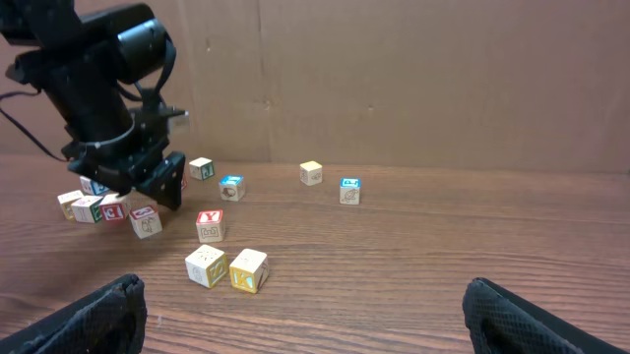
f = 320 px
Question: Hey, how wide's the cream cube @ (207, 261)?
Answer: 43 mm.

Question: What's the camera depth reading for the cream cube @ (207, 261)?
Answer: 335 mm.

